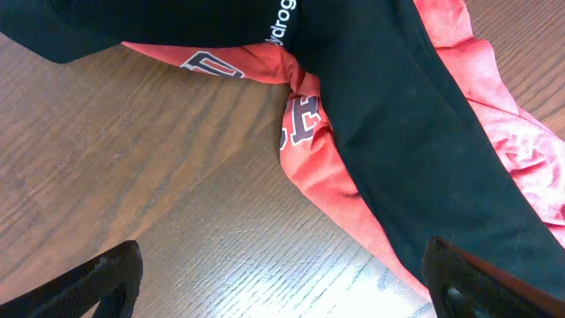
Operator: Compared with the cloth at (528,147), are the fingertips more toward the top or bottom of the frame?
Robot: bottom
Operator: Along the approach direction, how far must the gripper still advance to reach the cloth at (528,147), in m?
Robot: 0.161
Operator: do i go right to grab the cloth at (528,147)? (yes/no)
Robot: yes
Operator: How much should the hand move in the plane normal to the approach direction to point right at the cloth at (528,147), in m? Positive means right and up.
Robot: 0.217, -0.024
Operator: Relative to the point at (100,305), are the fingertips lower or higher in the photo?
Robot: higher
